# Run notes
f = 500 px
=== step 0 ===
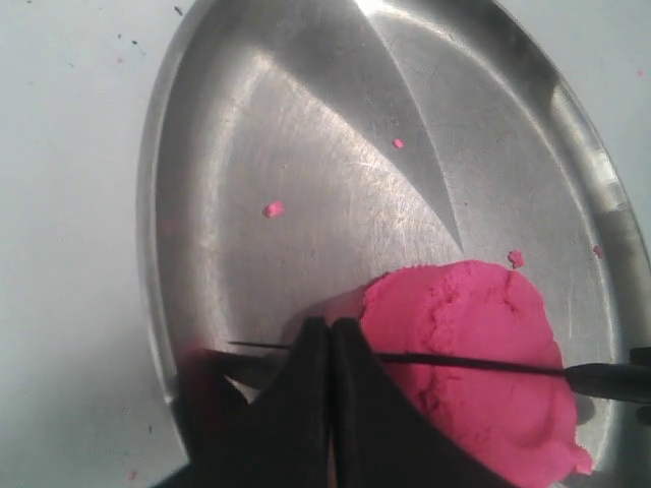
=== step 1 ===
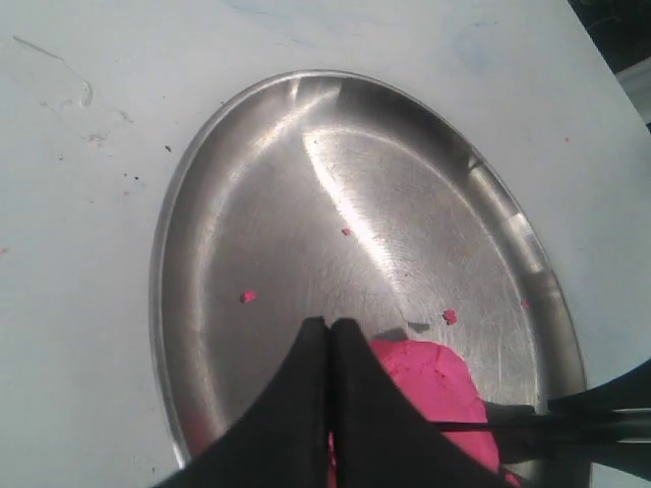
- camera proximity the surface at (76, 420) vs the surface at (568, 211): the surface at (76, 420)
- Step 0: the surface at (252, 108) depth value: 15.4cm
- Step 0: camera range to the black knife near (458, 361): 12.7cm
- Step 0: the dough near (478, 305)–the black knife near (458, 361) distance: 1.8cm
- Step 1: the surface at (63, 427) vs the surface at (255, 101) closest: the surface at (63, 427)
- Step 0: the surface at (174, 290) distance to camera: 12.1cm
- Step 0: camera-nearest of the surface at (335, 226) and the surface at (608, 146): the surface at (335, 226)
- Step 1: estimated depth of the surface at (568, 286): 34.9cm
